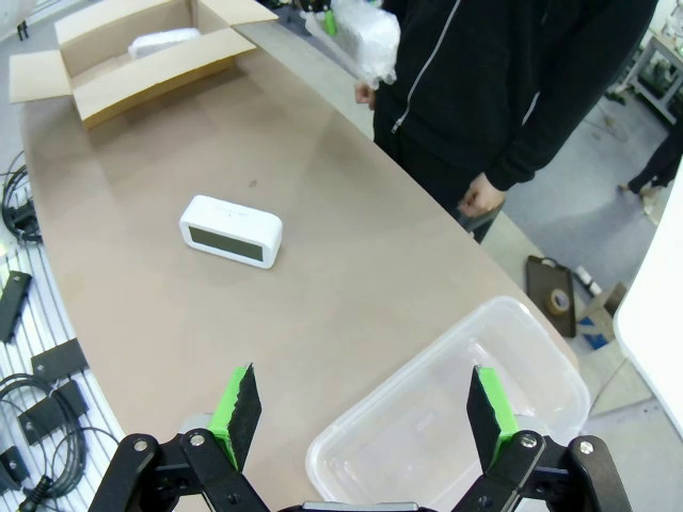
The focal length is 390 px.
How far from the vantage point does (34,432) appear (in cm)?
47.2

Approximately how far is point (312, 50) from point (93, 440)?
8.169ft

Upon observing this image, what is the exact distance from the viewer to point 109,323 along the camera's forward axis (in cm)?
47.0

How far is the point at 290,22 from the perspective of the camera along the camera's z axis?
248.1 cm

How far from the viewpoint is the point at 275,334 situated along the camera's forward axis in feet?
1.65

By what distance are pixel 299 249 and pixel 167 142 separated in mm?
333

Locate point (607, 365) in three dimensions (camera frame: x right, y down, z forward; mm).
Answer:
(1297, 498, 1540)

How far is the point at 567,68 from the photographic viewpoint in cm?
50.9

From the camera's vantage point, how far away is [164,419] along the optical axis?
1.398ft

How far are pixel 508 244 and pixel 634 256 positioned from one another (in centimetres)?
105.4

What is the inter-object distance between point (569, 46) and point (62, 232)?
884 mm

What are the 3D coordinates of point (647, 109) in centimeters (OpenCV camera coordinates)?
(341.3, -172.5, 312.4)

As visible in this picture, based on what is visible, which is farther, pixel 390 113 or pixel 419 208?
pixel 390 113

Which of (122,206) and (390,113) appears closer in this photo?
(122,206)

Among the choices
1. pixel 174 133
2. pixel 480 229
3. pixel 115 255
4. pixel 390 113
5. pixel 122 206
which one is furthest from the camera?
pixel 480 229

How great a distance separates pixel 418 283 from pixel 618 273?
1.98m

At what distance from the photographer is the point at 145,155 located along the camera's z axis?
61.7 cm

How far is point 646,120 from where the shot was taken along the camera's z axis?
2.98 meters

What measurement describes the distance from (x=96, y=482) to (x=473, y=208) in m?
0.92

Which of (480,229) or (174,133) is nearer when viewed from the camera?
(174,133)

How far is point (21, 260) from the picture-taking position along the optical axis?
62.6cm

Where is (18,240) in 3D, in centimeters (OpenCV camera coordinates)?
(-71.5, -5.0, 64.3)

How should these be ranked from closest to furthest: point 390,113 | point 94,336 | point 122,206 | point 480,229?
1. point 94,336
2. point 122,206
3. point 390,113
4. point 480,229
